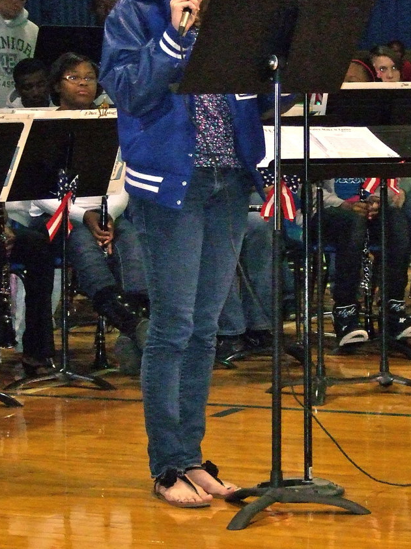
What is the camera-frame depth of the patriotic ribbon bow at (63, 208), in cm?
908.2
